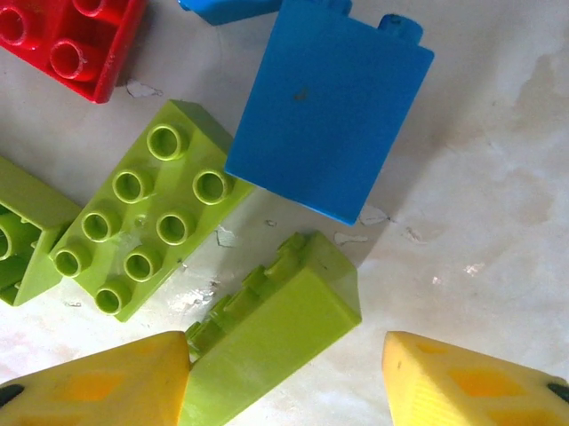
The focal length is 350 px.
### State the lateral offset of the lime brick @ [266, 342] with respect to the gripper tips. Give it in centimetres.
Left by 0.5 cm.

